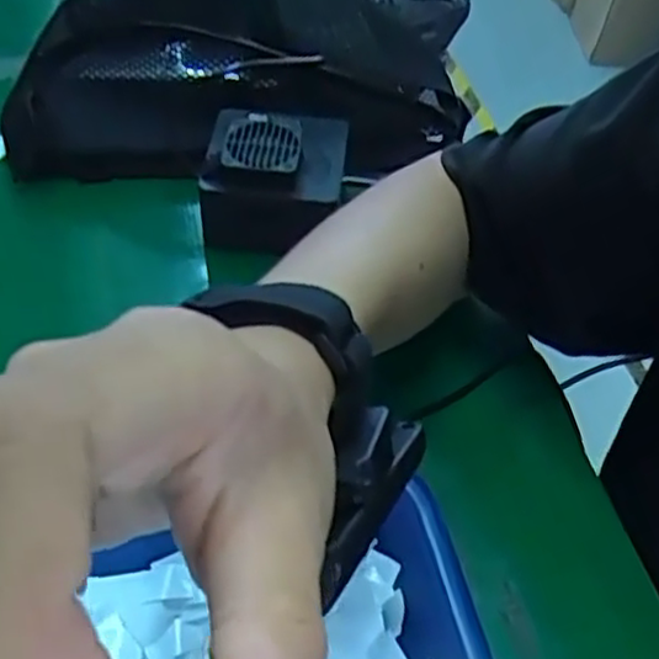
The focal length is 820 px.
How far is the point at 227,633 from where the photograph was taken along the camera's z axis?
0.12 m

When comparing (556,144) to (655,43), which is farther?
(655,43)

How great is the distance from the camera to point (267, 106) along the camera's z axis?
48.4 cm

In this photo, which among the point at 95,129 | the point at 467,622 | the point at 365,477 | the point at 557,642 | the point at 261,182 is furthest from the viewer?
the point at 95,129

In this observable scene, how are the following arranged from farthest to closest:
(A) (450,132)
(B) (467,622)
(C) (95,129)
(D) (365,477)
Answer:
1. (A) (450,132)
2. (C) (95,129)
3. (B) (467,622)
4. (D) (365,477)

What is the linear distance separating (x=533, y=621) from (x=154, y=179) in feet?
1.11

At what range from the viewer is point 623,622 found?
1.137 ft

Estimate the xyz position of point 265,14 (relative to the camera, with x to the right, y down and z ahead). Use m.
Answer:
(-0.040, -0.197, 0.510)

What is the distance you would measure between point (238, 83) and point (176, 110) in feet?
0.14

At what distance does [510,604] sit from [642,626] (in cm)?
5.9

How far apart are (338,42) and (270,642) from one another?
49.1 cm

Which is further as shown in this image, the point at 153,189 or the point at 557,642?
the point at 153,189

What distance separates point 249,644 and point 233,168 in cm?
34.1

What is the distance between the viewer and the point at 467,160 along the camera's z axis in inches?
14.31

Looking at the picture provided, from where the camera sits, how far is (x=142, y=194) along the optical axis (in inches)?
20.68

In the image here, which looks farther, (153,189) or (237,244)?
(153,189)

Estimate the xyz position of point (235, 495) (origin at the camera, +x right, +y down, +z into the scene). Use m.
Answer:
(-0.017, 0.031, 0.150)

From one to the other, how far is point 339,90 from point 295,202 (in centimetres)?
9.2

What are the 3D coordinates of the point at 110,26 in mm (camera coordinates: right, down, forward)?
(-128, -177, 478)

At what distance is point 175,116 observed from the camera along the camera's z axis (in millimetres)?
504

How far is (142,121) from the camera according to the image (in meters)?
0.50

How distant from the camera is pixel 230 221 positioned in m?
0.46

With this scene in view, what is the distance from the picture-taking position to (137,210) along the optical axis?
21.24 inches
